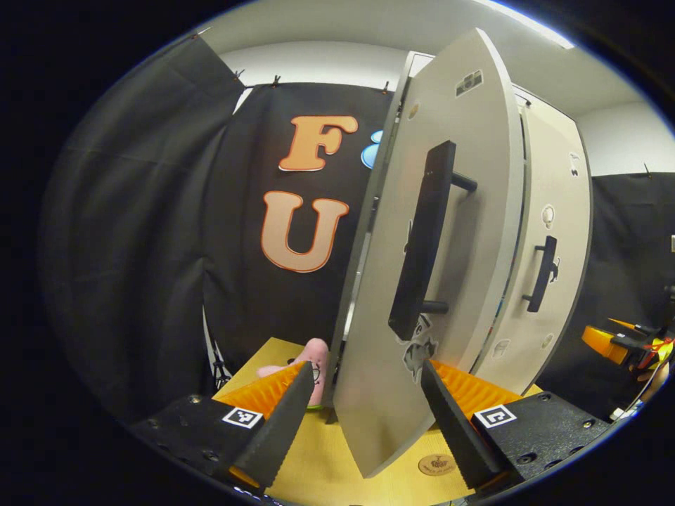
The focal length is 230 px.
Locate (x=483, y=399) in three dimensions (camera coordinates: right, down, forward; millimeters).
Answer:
(69, 85, 71)

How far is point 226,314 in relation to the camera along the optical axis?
82.0 cm

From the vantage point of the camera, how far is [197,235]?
2.379ft

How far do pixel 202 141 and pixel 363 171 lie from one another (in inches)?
25.76

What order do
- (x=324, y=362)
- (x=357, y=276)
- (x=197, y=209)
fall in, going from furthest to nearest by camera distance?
(x=197, y=209) > (x=324, y=362) > (x=357, y=276)

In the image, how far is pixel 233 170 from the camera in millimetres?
775

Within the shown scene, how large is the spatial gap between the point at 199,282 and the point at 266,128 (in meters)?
0.758

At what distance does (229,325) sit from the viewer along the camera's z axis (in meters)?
0.834

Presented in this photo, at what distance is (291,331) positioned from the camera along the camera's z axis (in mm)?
836

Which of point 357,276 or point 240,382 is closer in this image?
point 357,276

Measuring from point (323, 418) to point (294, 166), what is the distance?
36.41 inches

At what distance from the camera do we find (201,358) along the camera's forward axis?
2.463 feet

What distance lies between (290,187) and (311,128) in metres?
0.303

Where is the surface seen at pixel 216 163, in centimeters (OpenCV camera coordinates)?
(-49.6, -39.7, 73.3)

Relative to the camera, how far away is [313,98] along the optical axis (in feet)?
2.579

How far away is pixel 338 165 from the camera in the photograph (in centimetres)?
78.3

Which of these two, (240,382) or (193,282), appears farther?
(193,282)
